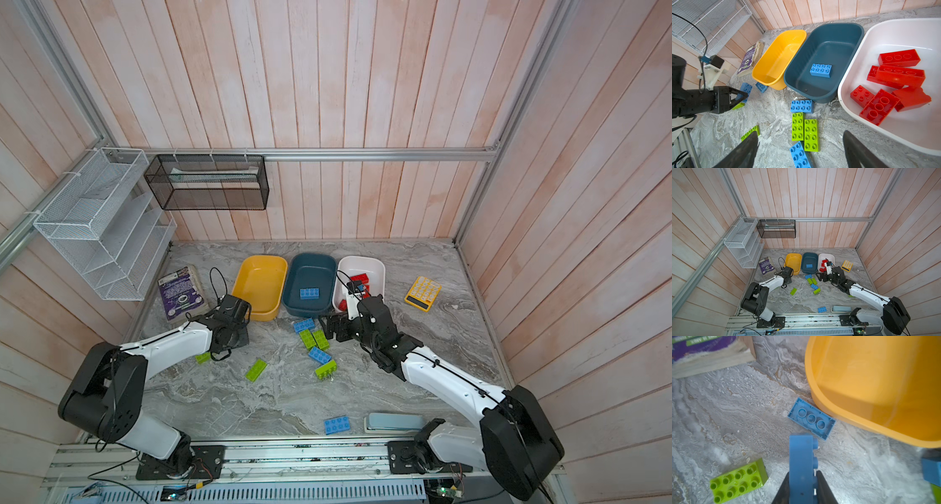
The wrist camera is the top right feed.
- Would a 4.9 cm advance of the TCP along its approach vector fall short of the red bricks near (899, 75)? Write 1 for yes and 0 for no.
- 1
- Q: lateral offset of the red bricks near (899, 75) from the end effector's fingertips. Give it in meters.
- Around 0.186 m right.
